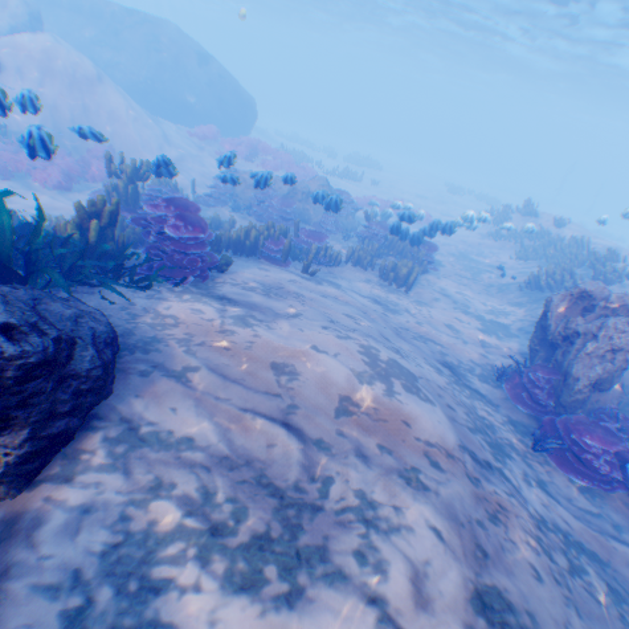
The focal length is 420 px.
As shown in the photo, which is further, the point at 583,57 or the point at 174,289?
the point at 583,57

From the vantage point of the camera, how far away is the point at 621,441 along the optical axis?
703 centimetres

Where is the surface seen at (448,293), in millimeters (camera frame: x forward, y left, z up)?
(14096, -4474, 690)

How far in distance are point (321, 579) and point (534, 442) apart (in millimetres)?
5626

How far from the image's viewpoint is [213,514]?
10.4ft

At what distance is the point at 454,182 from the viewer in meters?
51.3

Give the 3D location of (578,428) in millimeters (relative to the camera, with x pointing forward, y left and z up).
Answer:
(7212, -4547, -1970)

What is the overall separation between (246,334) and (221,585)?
3.31 metres

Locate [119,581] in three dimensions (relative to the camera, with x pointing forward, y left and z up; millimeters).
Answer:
(2652, 1223, -1687)

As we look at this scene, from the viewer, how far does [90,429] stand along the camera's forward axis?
363cm

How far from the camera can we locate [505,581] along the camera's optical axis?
3.55 metres

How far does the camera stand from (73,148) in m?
17.1

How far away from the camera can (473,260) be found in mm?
18917

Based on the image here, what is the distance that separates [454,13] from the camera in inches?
1286

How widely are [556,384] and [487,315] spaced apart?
16.3 feet

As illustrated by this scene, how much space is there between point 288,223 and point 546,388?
34.7 ft

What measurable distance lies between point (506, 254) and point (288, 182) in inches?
542

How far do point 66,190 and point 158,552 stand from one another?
48.3 feet

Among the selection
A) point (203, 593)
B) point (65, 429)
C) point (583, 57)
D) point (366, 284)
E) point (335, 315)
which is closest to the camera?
point (203, 593)

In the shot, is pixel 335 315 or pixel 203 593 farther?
pixel 335 315

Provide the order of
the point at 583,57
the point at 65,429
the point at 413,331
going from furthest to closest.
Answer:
the point at 583,57 > the point at 413,331 > the point at 65,429

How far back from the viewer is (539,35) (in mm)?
31940

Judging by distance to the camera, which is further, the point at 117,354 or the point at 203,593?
the point at 117,354
